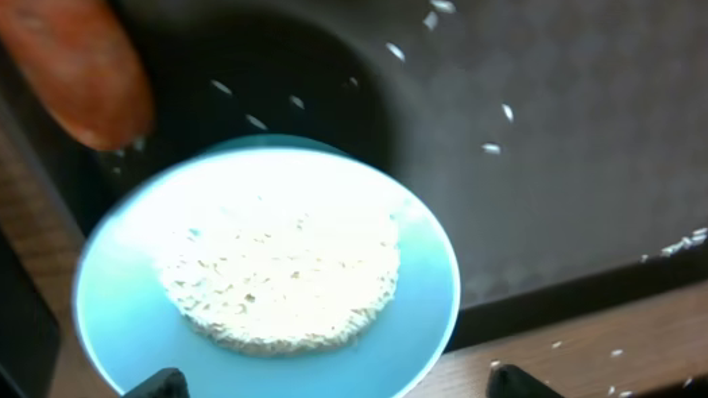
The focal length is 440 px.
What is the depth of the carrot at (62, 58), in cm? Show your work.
True size ≈ 2.8 cm
Endpoints: (29, 81), (118, 22)
Apparent size = √((118 − 29)² + (81 − 22)²) = 107 px
Depth = focal length × true size ÷ apparent size = 440 × 2.8 ÷ 107 = 11.5 cm
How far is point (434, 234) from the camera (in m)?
0.133
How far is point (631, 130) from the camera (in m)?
0.179
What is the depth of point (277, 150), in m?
0.114
